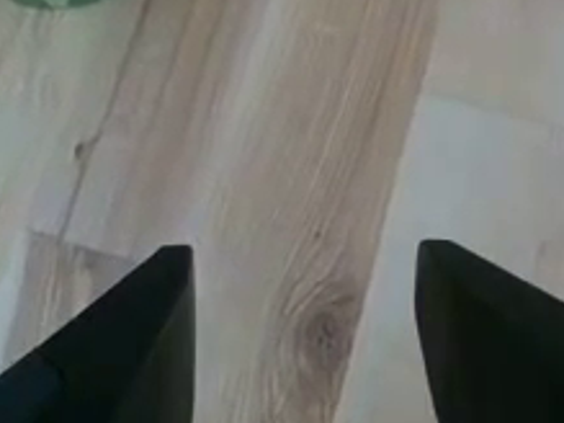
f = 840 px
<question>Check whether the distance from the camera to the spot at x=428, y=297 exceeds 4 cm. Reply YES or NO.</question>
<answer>YES</answer>
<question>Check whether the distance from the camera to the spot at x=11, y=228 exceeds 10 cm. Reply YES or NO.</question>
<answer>YES</answer>
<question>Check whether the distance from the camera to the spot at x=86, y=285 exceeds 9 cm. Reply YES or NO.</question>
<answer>YES</answer>
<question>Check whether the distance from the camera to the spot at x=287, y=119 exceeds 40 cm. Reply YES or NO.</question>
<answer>NO</answer>
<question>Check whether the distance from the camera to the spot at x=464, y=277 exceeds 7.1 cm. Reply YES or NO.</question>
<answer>YES</answer>
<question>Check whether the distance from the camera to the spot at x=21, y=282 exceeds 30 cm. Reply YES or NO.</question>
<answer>NO</answer>
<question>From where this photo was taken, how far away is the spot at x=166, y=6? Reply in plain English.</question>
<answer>Looking through the camera, the spot at x=166, y=6 is about 22.2 cm away.</answer>
